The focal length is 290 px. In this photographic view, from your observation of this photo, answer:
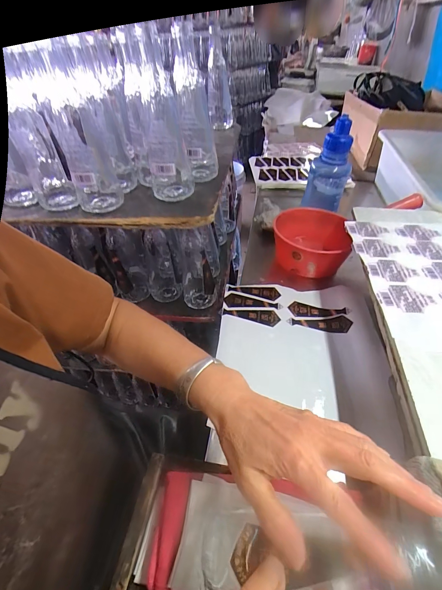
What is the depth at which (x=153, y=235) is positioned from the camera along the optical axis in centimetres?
52.4

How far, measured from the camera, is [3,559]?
0.18m

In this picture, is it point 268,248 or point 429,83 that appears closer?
point 268,248

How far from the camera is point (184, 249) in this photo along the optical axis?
0.53 meters

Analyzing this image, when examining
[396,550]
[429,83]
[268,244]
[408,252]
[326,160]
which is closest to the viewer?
[396,550]

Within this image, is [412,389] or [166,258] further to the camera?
[166,258]

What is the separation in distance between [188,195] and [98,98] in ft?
0.63

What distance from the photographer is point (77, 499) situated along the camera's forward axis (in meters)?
0.23

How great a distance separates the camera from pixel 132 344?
32.6 cm

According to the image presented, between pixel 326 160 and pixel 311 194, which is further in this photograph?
pixel 311 194

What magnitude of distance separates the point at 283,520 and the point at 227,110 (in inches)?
33.52

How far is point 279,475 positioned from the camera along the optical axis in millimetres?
210

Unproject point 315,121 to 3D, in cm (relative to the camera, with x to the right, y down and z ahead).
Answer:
(63.7, -116.2, 194.9)

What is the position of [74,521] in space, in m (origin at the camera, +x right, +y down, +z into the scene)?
(-0.116, 0.179, 0.229)

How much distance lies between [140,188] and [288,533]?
19.91 inches

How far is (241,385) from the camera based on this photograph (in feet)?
0.88

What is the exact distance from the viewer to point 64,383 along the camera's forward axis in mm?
230

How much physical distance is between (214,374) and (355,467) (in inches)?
5.27

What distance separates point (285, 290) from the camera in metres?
0.57

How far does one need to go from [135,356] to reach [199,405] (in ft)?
0.34

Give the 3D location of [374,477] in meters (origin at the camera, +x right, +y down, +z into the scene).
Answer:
(0.106, 0.125, 0.199)

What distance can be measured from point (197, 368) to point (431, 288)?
352mm

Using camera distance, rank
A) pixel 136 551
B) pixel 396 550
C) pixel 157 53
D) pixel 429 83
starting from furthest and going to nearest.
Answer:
pixel 429 83
pixel 157 53
pixel 136 551
pixel 396 550
